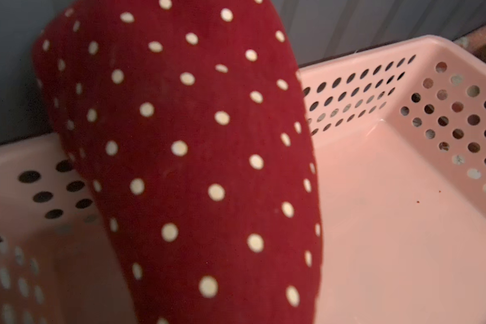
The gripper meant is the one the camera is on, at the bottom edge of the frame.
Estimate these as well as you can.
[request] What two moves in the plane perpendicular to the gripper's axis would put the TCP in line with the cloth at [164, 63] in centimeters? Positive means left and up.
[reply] (+1.8, +7.6)
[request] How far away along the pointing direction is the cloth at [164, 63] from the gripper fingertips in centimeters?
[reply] 2.1
